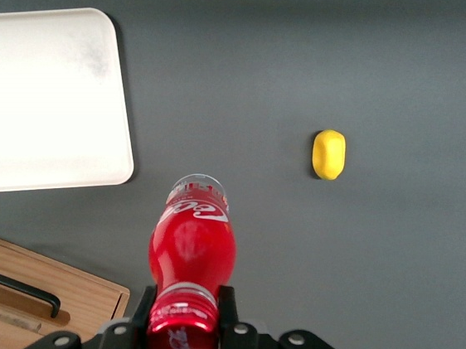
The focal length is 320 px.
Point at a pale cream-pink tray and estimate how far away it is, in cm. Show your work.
Location: (26, 99)
Edges: (25, 12), (35, 189)
Apparent span = √((35 − 25)² + (189 − 12)²) = 177 px
True span ≈ 26.8 cm
Distance = focal length × true span ÷ apparent span = 320 × 26.8 ÷ 177 = 48.5 cm
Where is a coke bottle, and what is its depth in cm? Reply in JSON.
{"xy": [191, 244], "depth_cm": 16.0}
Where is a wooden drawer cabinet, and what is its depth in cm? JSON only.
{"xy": [2, 291], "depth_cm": 46.8}
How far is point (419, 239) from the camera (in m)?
0.595
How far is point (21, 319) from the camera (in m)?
0.446
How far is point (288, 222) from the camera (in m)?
0.577
